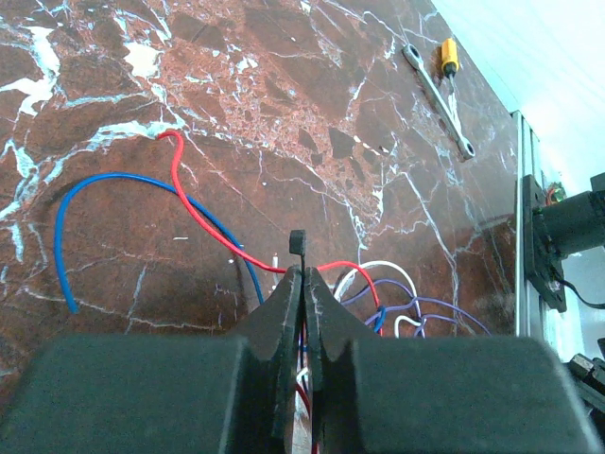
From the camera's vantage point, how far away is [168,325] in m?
0.132

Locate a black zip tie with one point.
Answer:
(297, 243)

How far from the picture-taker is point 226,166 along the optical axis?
0.581ft

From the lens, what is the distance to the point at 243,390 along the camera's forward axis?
0.118 feet

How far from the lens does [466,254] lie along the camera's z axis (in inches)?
12.04

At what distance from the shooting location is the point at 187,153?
6.51 inches

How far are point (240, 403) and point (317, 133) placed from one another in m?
0.214

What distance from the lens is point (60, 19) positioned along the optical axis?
150mm

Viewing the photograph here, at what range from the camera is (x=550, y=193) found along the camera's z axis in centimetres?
49.4

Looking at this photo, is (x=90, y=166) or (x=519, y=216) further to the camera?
(x=519, y=216)

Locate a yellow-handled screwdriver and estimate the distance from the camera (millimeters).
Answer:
(448, 57), 444 millimeters

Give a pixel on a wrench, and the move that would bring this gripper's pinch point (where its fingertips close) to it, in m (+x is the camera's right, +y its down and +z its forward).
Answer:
(437, 99), offset (0.147, -0.153, 0.238)

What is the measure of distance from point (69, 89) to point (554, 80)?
2.300 ft

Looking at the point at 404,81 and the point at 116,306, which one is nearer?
the point at 116,306

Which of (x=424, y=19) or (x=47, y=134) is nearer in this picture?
(x=47, y=134)

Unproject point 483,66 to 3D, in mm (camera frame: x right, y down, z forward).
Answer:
(302, -271, 616)

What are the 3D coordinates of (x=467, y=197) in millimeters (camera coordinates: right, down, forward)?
(157, -30, 352)

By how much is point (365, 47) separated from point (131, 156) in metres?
0.258

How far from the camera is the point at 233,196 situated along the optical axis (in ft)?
0.567

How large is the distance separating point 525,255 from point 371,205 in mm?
238
